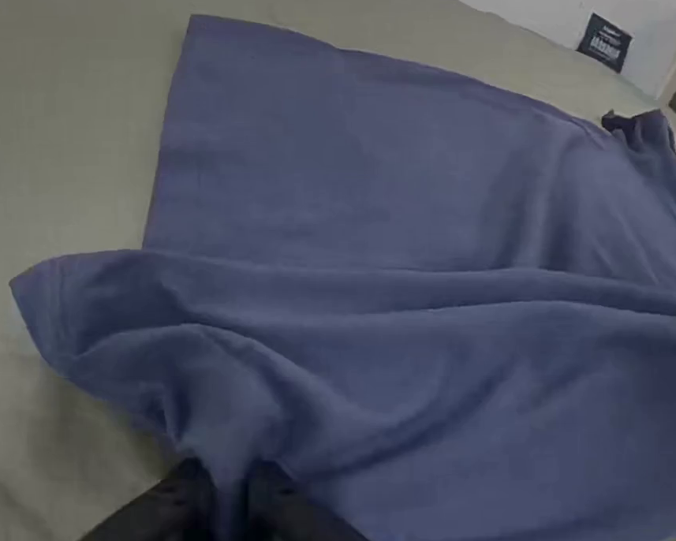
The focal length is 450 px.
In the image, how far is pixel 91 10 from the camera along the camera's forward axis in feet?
0.92

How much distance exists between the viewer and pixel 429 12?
2.039 ft

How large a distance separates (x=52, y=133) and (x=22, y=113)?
0.03m

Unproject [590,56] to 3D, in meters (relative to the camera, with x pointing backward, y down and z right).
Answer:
(-1.031, -0.564, 0.715)

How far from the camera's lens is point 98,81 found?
0.21 metres

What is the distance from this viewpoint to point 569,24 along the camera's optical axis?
963 mm

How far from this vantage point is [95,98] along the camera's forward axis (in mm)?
198

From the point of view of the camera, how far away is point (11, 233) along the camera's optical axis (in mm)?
133

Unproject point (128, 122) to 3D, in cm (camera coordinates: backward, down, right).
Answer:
(-19.1, -7.3, -9.8)

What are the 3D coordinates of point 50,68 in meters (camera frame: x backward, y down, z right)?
(-0.208, -0.124, -0.163)

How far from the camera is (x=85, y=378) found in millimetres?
114

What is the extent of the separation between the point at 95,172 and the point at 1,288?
0.220 ft

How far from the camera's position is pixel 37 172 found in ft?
0.51

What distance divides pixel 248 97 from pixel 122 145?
0.253 feet

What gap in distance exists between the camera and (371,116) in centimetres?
25.1
